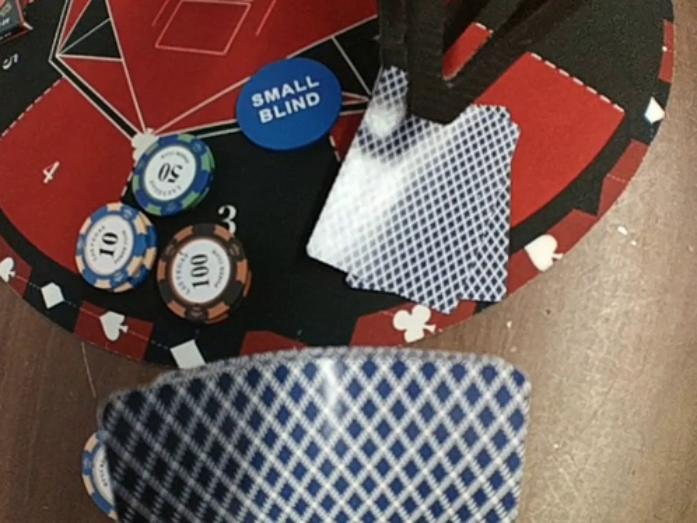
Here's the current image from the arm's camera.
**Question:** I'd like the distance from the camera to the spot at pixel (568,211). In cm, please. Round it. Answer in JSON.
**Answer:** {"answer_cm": 18}

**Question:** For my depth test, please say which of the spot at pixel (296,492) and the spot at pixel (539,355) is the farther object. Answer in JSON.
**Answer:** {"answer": "spot at pixel (539,355)"}

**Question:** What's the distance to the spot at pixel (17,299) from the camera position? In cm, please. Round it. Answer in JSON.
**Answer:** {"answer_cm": 21}

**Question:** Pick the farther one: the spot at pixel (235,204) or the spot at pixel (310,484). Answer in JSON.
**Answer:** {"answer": "spot at pixel (235,204)"}

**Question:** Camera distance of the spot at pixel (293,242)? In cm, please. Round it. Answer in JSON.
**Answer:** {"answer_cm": 19}

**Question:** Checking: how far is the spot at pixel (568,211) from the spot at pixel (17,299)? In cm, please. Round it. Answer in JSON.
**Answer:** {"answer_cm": 27}

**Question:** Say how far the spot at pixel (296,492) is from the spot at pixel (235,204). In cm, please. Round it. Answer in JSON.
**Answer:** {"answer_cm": 15}

